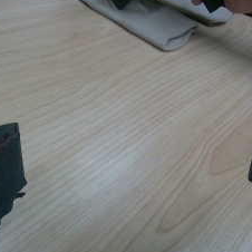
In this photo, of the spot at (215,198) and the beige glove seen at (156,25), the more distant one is the beige glove seen at (156,25).
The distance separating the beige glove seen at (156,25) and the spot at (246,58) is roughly 12.4 centimeters.
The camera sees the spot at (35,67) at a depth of 23.4 centimeters.
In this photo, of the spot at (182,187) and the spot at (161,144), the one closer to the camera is the spot at (182,187).
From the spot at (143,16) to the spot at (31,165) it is 28.5 centimeters.
